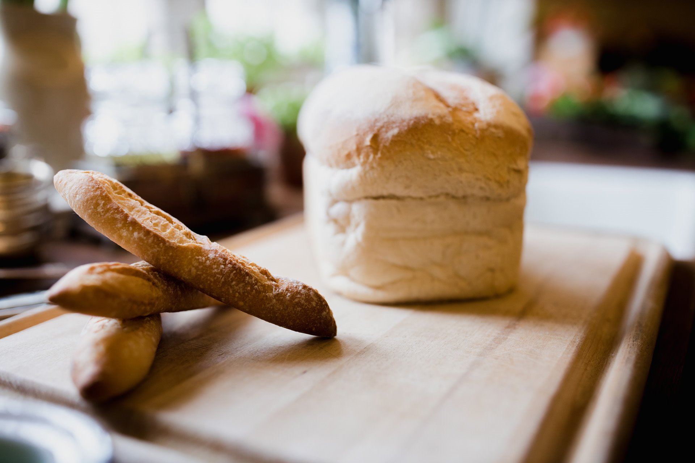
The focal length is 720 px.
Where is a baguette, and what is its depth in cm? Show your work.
Location: (192, 255)
Edges: (54, 178), (333, 332)
Span in the image = √((333 - 54)² + (332 - 178)²) = 319 px
Physical span ≈ 15.4 cm
Depth = focal length × physical span / span in the image = 720 × 15.4 / 319 = 34.8 cm
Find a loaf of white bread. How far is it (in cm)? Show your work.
Location: (415, 185)
Edges: (356, 66), (471, 297)
Span in the image = √((471 - 356)² + (297 - 66)²) = 258 px
Physical span ≈ 15.1 cm
Depth = focal length × physical span / span in the image = 720 × 15.1 / 258 = 42.1 cm
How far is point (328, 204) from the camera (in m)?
0.442
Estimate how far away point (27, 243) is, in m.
0.474
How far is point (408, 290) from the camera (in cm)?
42.2
